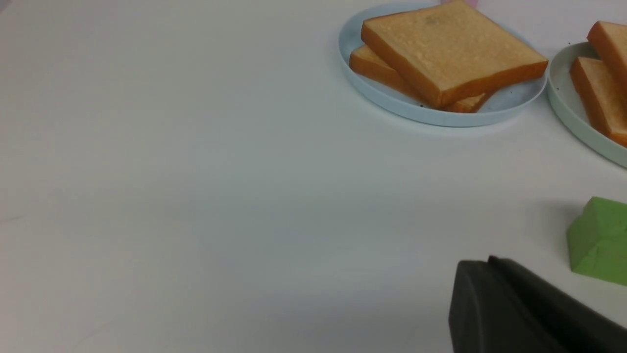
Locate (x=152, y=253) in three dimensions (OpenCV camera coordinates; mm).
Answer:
(-95, 42, 258)

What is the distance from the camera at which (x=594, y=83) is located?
0.379 metres

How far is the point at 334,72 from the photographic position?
0.404 meters

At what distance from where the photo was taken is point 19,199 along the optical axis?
0.278 meters

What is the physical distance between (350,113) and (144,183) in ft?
0.555

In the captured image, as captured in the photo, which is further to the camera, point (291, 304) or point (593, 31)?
point (593, 31)

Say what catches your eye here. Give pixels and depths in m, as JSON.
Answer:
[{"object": "green block", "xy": [600, 240], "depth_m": 0.248}]

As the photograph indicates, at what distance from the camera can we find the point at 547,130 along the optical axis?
0.369 meters

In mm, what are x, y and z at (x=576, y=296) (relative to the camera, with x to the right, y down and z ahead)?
(153, 67, 261)

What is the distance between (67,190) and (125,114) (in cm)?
8.1

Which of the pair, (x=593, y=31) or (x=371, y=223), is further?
(x=593, y=31)

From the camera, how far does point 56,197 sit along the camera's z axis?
28.2 cm

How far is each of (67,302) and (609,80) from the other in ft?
1.430

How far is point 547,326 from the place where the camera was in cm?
8.8

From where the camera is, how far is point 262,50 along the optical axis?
422mm

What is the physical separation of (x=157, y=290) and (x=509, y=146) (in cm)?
27.7

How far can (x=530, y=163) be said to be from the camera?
34.0 cm

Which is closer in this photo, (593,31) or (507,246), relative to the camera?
(507,246)
